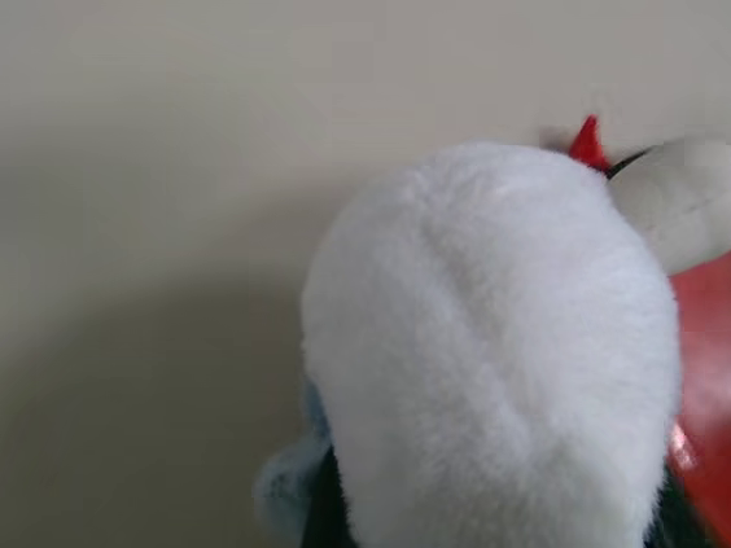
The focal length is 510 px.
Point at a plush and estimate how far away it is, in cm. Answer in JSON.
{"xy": [490, 333], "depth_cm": 6.2}
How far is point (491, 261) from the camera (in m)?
0.07
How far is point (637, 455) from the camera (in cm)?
6.1
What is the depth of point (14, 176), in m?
0.12
